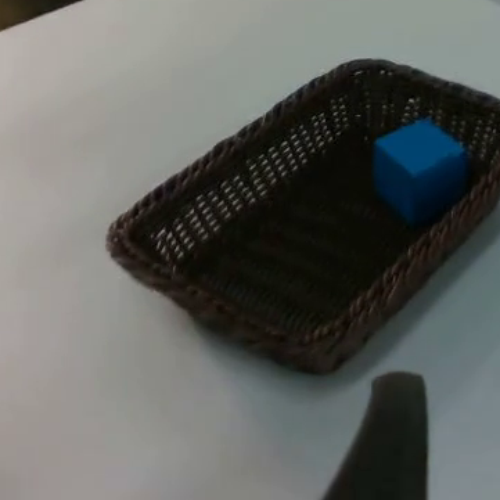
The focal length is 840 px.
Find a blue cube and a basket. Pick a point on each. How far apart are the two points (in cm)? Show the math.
Blue cube: at (421, 168), depth ≈ 59.4 cm
Basket: at (270, 240), depth ≈ 62.3 cm
Gap across the image ≈ 12.2 cm
Depth gap = 62.3 - 59.4 = 2.9 cm
Total distance = √(gap across the image² + depth gap²) = √(12.2² + 2.9²) = 12.5 cm
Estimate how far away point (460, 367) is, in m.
0.546
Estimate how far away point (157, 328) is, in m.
0.574
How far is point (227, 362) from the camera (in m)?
0.552
